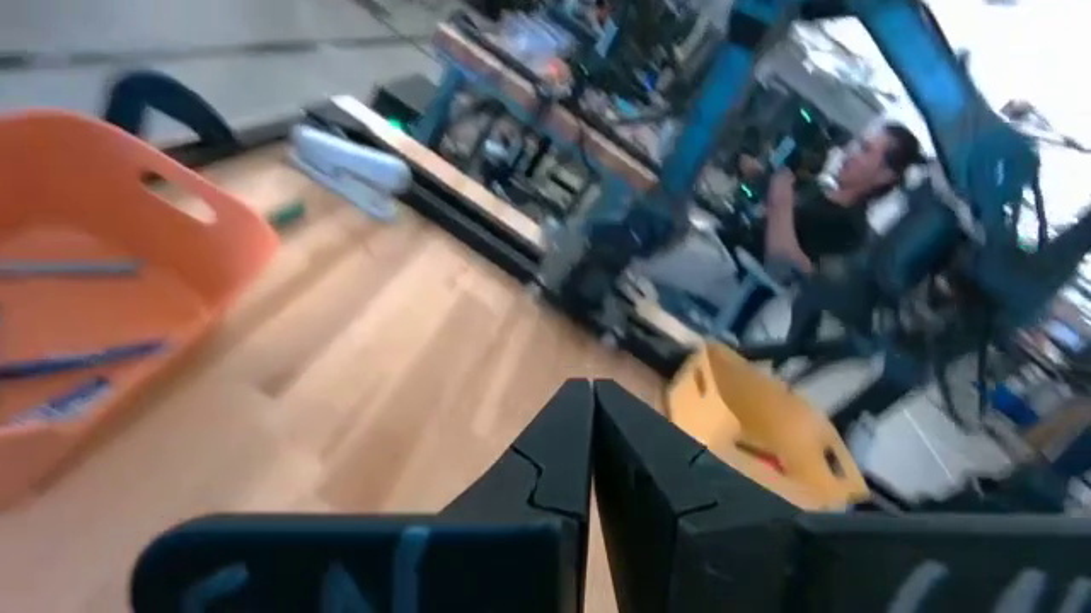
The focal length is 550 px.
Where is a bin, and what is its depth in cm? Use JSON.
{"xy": [808, 452], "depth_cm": 62.8}
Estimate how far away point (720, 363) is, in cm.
61.8
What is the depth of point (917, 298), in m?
0.540
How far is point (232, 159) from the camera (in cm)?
50.7
